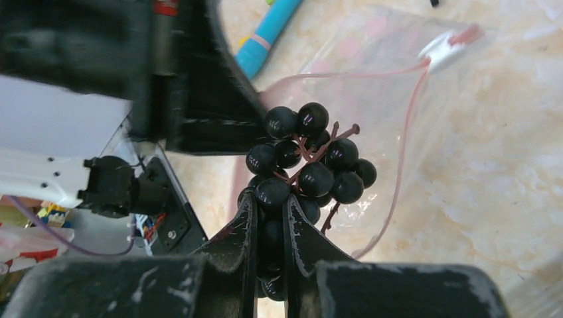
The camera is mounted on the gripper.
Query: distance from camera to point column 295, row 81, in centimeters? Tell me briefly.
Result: The distance between the lens and point column 295, row 81 is 43.5 centimeters.
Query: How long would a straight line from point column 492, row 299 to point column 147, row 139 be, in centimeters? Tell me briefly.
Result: The real-world distance between point column 492, row 299 and point column 147, row 139 is approximately 16.2 centimeters.
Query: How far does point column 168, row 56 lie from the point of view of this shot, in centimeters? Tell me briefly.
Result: The depth of point column 168, row 56 is 14.3 centimeters.
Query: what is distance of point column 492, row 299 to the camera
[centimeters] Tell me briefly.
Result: From the viewpoint of this photo, point column 492, row 299 is 3.2 centimeters away.
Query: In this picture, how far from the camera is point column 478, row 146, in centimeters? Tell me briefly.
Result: The camera is separated from point column 478, row 146 by 27.9 centimeters.
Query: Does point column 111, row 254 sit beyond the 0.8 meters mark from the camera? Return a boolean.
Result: false
